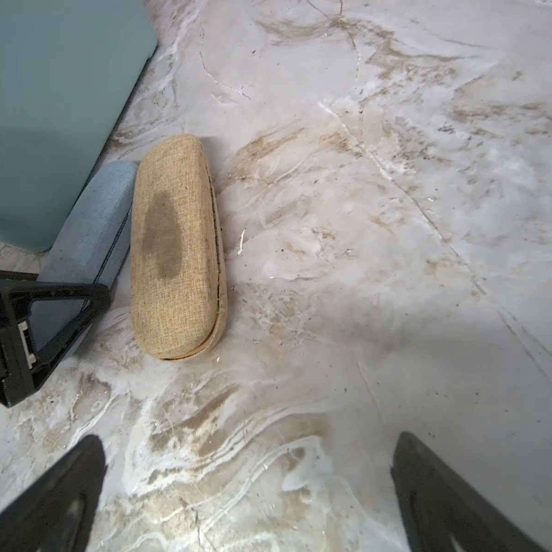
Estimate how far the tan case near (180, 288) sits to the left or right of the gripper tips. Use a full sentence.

Seen from the wrist camera, the tan case is offset from the fingertips by 0.043 m left.

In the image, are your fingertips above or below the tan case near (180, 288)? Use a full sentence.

In the image, the fingertips are below the tan case near (180, 288).

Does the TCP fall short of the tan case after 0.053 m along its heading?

yep

